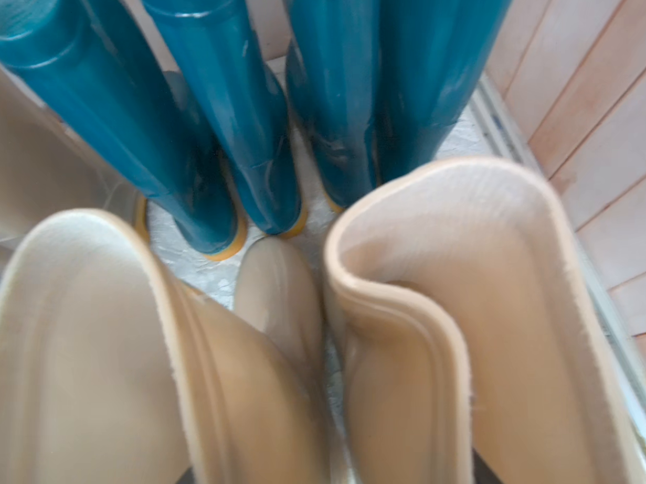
Operator: Which of these two is further from the camera: the spot at (441, 179), the spot at (565, 173)?
Robot: The spot at (565, 173)
Operator: Depth estimate for the spot at (180, 461), please. Roughly is fine.
Robot: 14 centimeters
Operator: Say whether the spot at (252, 260) sits closer to the lens than the spot at (475, 121) does. Answer yes or no.
Robot: Yes
Operator: Of the spot at (1, 9) and the spot at (480, 64), is the latter farther from the camera? Answer yes or no.
Robot: Yes
Operator: Q: distance between the spot at (565, 173) and the spot at (475, 121)? Roughly is fine.
Robot: 12 centimeters
Operator: how far away is the spot at (180, 461) from the spot at (480, 64)
Roughly is fine.
Robot: 23 centimeters
